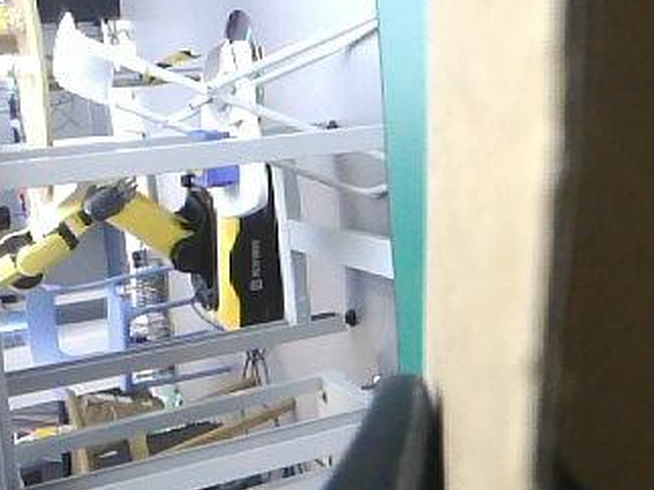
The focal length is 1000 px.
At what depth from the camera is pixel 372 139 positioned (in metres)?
1.896

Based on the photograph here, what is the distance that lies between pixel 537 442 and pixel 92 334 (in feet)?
13.290

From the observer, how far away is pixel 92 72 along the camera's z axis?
7.112ft

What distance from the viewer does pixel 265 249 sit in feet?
9.580

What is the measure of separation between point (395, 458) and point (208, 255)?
3208 millimetres

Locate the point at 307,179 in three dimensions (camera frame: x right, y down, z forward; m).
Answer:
(-0.050, -0.172, 2.655)

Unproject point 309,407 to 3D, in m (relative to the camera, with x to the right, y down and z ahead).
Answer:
(-0.044, 0.445, 2.811)

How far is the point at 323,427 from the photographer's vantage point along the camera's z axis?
1.894 meters

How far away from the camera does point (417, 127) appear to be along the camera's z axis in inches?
20.76

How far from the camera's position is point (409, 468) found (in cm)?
9.5

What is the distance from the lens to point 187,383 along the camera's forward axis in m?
3.565

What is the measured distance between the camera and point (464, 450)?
10.1 cm

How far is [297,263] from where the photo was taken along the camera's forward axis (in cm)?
277.4

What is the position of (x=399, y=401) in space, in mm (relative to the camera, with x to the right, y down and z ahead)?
(8, 17, 109)
